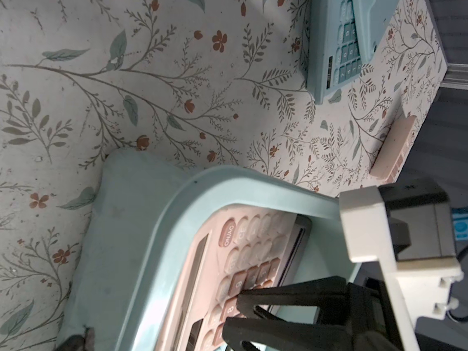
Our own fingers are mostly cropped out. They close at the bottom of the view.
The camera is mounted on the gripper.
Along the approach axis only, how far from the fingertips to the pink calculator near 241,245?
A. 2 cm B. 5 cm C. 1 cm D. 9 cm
D
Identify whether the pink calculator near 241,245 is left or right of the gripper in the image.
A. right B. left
A
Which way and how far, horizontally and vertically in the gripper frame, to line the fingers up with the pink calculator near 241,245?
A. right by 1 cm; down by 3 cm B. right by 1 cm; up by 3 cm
A
